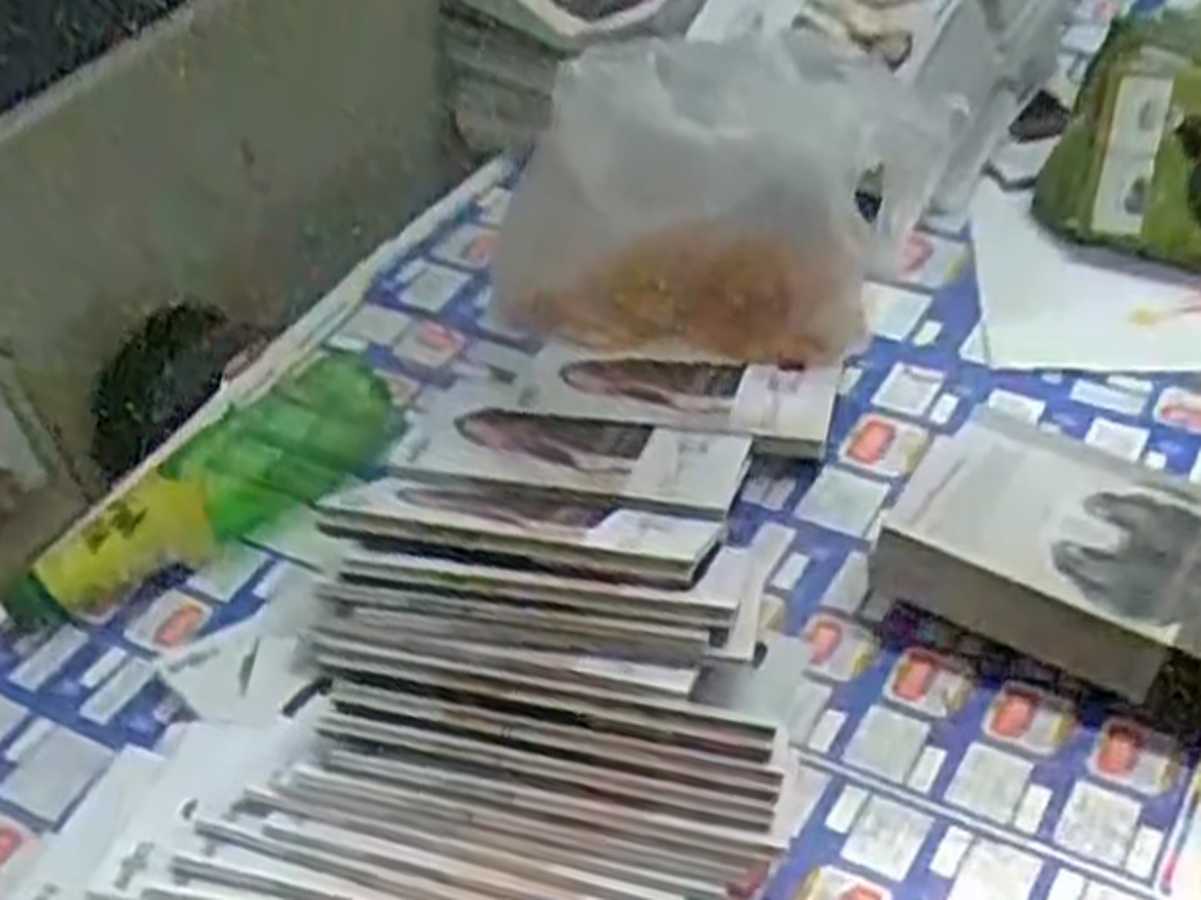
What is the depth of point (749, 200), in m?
0.690
